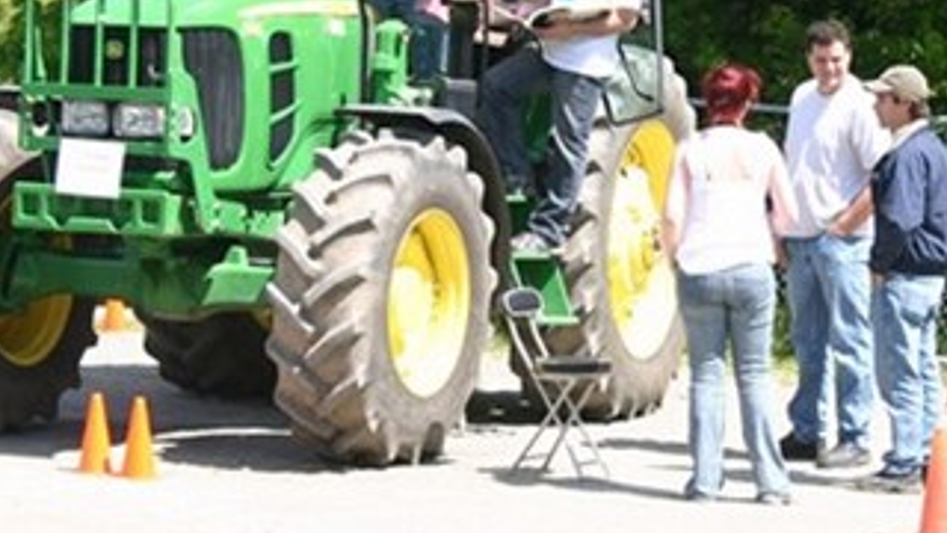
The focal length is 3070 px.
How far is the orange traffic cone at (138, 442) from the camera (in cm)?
1260.9
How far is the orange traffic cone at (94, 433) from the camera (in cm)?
1271.9
